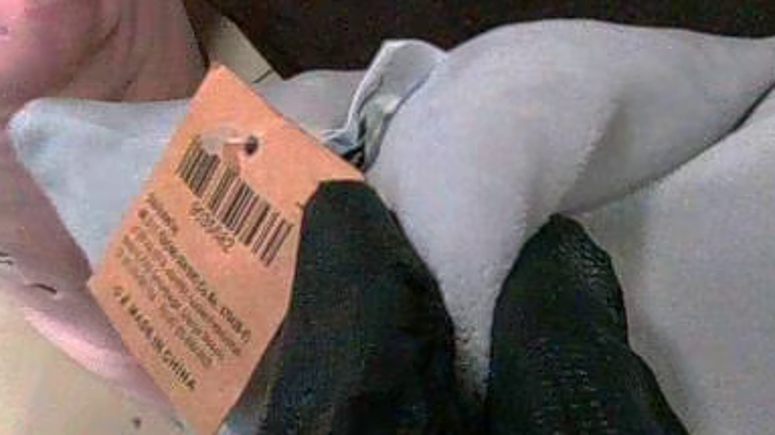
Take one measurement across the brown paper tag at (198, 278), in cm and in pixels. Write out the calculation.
Physical size ≈ 4.3 cm
Opposite edges: (146, 370), (290, 121)
Size in the image = sqrt((290 - 146)^2 + (370 - 121)^2) = 288 px
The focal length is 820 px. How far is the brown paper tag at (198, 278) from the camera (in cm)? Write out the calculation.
Depth = focal length * physical size / size in the image = 820 * 4.3 / 288 = 12.2 cm
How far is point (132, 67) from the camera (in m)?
0.27
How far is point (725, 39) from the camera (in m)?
0.13
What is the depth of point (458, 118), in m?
0.09
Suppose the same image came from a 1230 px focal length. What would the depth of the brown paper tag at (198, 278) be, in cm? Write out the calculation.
Depth = focal length * physical size / size in the image = 1230 * 4.3 / 288 = 18.4 cm
